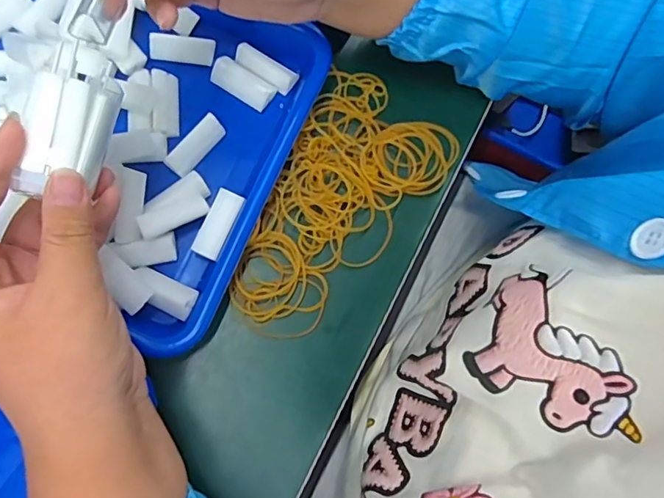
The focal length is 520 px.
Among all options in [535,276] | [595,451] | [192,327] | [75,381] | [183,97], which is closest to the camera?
[75,381]

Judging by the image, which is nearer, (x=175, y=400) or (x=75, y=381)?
(x=75, y=381)

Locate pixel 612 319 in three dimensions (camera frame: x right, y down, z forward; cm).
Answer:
(11.4, 2.9, 23.6)

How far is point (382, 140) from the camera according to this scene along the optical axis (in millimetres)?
372

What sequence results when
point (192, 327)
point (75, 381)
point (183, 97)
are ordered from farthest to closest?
point (183, 97), point (192, 327), point (75, 381)

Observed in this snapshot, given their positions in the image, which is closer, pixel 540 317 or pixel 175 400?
pixel 540 317

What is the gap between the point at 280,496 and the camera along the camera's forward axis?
325mm

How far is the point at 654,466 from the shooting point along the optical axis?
0.223 metres

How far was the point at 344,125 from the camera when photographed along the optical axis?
0.379 meters

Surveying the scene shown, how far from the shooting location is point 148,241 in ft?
1.060

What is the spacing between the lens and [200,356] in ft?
1.079

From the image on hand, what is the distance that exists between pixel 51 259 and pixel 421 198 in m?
0.244

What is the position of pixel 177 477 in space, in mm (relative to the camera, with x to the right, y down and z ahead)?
(-81, 119, 266)

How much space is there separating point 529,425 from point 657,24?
0.786ft

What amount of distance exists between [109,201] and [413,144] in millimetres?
213

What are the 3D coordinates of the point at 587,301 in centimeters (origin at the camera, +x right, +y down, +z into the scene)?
(10.6, 2.2, 23.9)

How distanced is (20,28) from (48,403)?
287 millimetres

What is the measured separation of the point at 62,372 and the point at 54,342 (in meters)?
0.014

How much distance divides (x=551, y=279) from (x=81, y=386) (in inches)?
8.60

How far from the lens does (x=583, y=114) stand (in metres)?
0.400

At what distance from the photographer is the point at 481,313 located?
28.7cm

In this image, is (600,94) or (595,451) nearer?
(595,451)

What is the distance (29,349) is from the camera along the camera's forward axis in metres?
0.206
